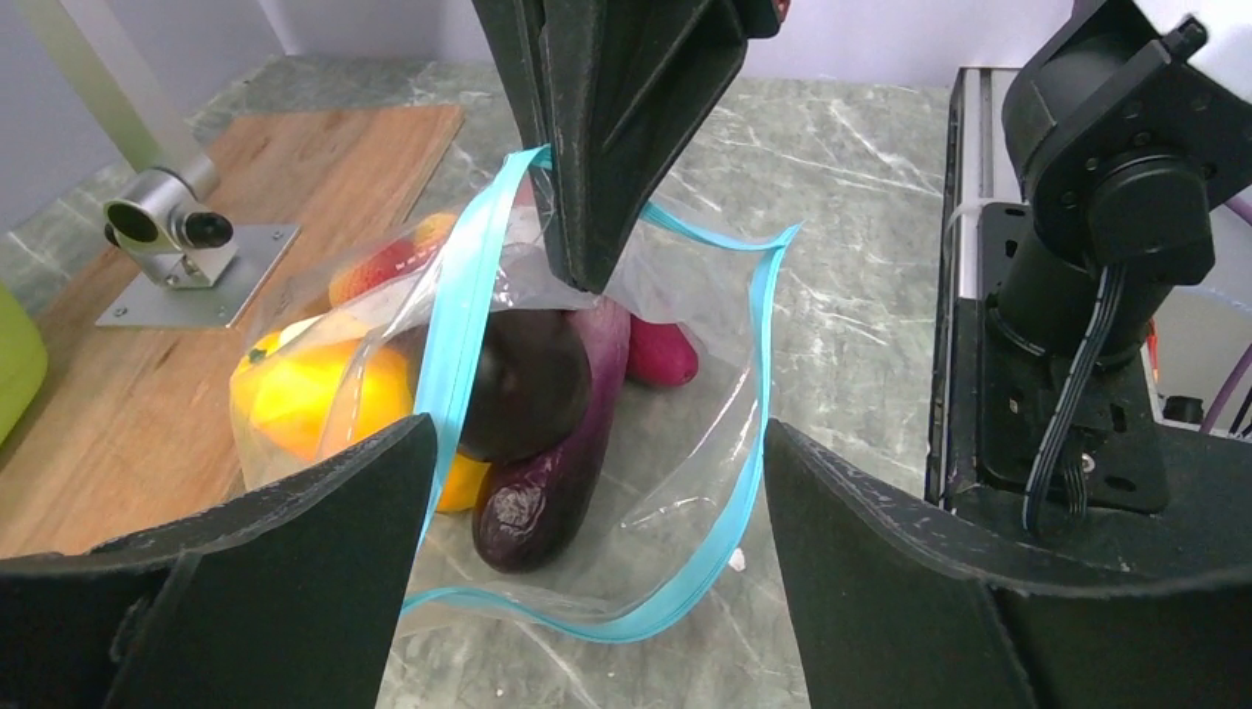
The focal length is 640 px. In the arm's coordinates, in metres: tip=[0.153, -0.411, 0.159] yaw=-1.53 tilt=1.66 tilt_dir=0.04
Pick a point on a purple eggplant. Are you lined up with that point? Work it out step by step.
Purple eggplant: pixel (554, 473)
Spot straight below the gripper: (650, 652)
Error right in the picture ≈ -0.033 m
Error up in the picture ≈ 0.052 m
Picture right, in the arm's axes = (cos(yaw), sin(yaw)) = (cos(-1.53), sin(-1.53)) = (0.041, -0.999)
Picture up, in the arm's axes = (-sin(yaw), cos(yaw)) = (0.999, 0.041)
Move = error right * picture right + error up * picture up = -0.033 * (0.041, -0.999) + 0.052 * (0.999, 0.041) = (0.051, 0.035) m
New position = tip + move = (0.153, -0.411) + (0.051, 0.035) = (0.204, -0.376) m
Length of the move = sqrt(0.051^2 + 0.035^2) = 0.062 m
Lined up (within 0.02 m)? 0.062 >= 0.02, so no
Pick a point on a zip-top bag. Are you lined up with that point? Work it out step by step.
Zip-top bag: pixel (694, 445)
Spot straight below the gripper: (650, 652)
Error right in the picture ≈ 0.024 m
Error up in the picture ≈ 0.095 m
Picture right, in the arm's axes = (cos(yaw), sin(yaw)) = (cos(-1.53), sin(-1.53)) = (0.041, -0.999)
Picture up, in the arm's axes = (-sin(yaw), cos(yaw)) = (0.999, 0.041)
Move = error right * picture right + error up * picture up = 0.024 * (0.041, -0.999) + 0.095 * (0.999, 0.041) = (0.096, -0.020) m
New position = tip + move = (0.153, -0.411) + (0.096, -0.020) = (0.249, -0.431) m
Length of the move = sqrt(0.096^2 + (-0.020)^2) = 0.098 m
Lined up (within 0.02 m)? 0.098 >= 0.02, so no
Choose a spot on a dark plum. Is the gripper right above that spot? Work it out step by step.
Dark plum: pixel (518, 384)
Spot straight below the gripper: (650, 652)
Error right in the picture ≈ -0.037 m
Error up in the picture ≈ 0.059 m
Picture right, in the arm's axes = (cos(yaw), sin(yaw)) = (cos(-1.53), sin(-1.53)) = (0.041, -0.999)
Picture up, in the arm's axes = (-sin(yaw), cos(yaw)) = (0.999, 0.041)
Move = error right * picture right + error up * picture up = -0.037 * (0.041, -0.999) + 0.059 * (0.999, 0.041) = (0.057, 0.039) m
New position = tip + move = (0.153, -0.411) + (0.057, 0.039) = (0.210, -0.372) m
Length of the move = sqrt(0.057^2 + 0.039^2) = 0.069 m
Lined up (within 0.02 m)? 0.069 >= 0.02, so no
